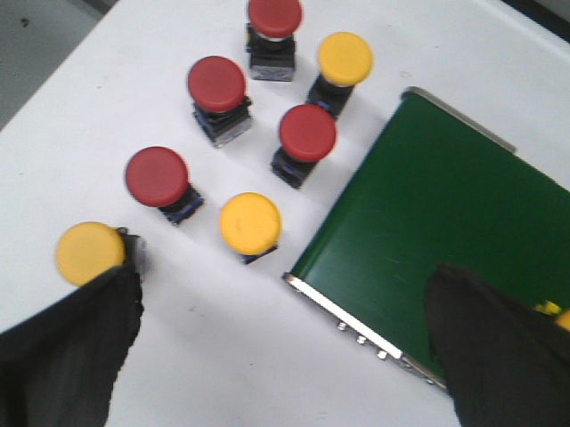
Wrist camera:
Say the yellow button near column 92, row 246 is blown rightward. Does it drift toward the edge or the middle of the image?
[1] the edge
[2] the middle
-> 2
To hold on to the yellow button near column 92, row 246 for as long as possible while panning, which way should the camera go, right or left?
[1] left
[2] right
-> 1
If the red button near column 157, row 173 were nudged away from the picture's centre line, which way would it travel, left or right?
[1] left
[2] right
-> 1
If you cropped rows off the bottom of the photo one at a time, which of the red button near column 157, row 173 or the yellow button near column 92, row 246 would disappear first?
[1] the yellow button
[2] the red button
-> 1
